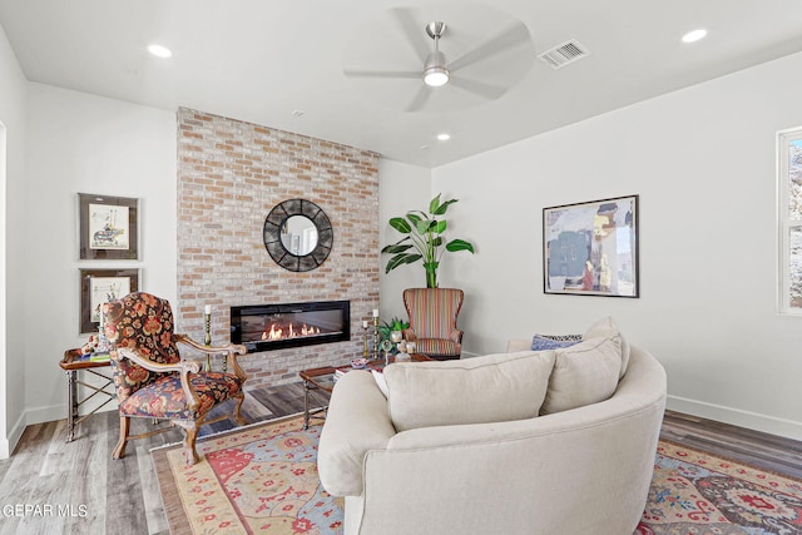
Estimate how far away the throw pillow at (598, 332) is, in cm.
214.8
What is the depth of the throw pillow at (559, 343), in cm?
251.8
